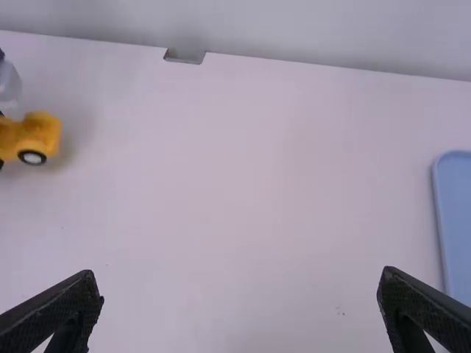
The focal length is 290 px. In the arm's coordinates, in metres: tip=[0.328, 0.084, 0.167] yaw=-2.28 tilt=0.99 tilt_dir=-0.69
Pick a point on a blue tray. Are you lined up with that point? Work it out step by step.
Blue tray: at (452, 168)
Going straight down, the gripper lands at: (247, 326)
Error right in the picture ≈ 0.249 m
Error up in the picture ≈ 0.165 m
Picture right, in the arm's axes = (cos(yaw), sin(yaw)) = (cos(-2.28), sin(-2.28)) = (-0.651, -0.759)
Picture up, in the arm's axes = (-sin(yaw), cos(yaw)) = (0.759, -0.651)
Move = error right × picture right + error up × picture up = 0.249 × (-0.651, -0.759) + 0.165 × (0.759, -0.651) = (-0.037, -0.296) m
New position = tip + move = (0.328, 0.084) + (-0.037, -0.296) = (0.291, -0.212) m
Length of the move = √((-0.037)² + (-0.296)²) = 0.298 m
Lined up (within 0.02 m)? 0.298 ≥ 0.02, so no
